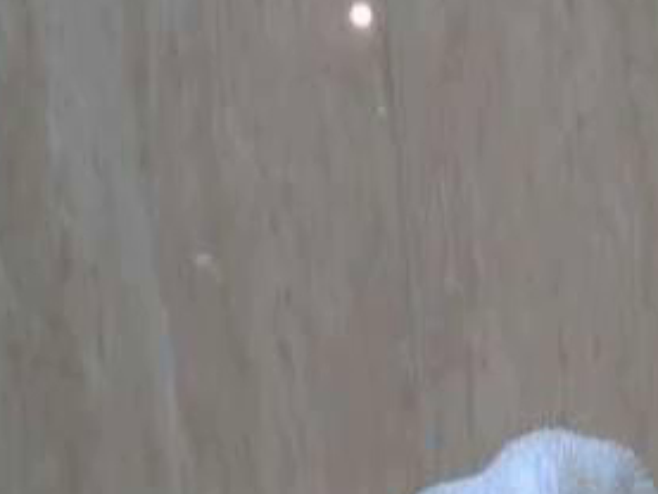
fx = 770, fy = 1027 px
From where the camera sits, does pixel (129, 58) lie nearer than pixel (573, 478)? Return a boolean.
False
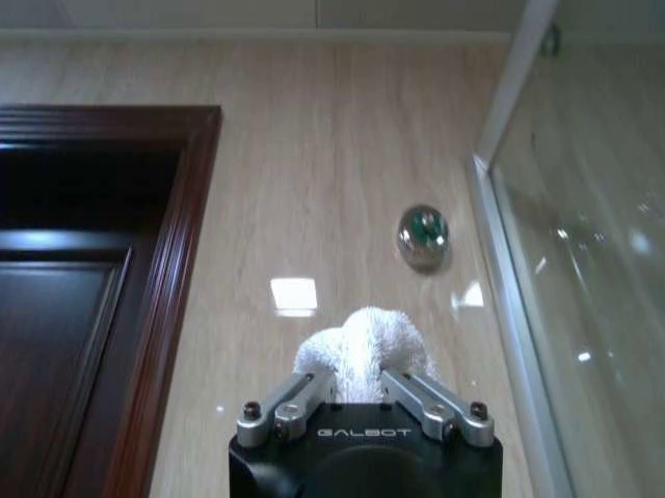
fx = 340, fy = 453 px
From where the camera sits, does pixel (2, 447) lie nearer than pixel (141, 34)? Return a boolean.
True
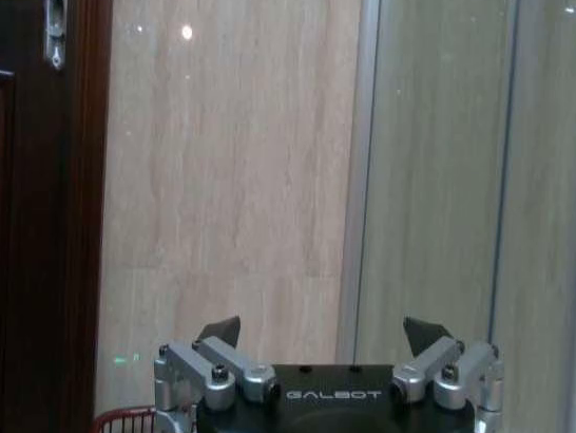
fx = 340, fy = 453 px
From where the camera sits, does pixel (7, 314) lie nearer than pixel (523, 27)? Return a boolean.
False
